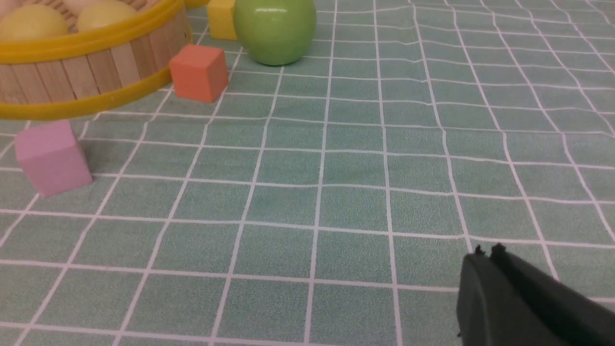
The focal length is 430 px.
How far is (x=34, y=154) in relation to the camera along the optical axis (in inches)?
11.12

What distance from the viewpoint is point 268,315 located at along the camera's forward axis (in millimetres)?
233

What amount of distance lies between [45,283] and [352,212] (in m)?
0.186

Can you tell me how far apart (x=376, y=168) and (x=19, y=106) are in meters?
0.290

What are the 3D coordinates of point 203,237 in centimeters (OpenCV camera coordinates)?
(-7.1, 3.5, 27.4)

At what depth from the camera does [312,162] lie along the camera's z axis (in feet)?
1.056

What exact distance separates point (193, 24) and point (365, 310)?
397mm

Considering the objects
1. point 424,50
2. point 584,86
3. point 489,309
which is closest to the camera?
point 489,309

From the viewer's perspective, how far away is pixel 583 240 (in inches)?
10.38

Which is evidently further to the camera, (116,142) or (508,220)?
(116,142)

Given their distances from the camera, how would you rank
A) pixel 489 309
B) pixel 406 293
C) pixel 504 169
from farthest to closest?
1. pixel 504 169
2. pixel 406 293
3. pixel 489 309

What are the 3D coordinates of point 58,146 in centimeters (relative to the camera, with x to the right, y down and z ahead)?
(-17.0, -2.2, 28.8)

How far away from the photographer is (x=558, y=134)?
340 millimetres

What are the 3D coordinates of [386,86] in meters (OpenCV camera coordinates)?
(0.063, -0.086, 0.398)

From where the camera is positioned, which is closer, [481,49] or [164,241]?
[164,241]

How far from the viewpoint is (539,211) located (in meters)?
0.281

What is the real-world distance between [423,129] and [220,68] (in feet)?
0.601

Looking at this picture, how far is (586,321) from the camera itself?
81mm

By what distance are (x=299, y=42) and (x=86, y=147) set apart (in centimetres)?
20.6

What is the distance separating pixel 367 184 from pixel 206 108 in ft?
0.542

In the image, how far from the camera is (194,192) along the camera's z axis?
0.303 m

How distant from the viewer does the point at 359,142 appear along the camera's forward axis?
1.106ft

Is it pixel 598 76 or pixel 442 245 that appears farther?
pixel 598 76
